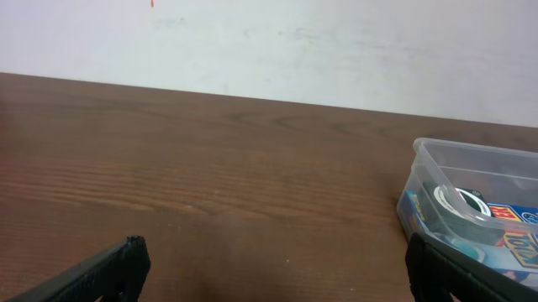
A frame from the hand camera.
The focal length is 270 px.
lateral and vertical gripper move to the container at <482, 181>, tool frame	Right 26.6 cm / down 11.1 cm.
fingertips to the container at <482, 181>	36.1 cm.
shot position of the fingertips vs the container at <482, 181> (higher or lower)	Lower.
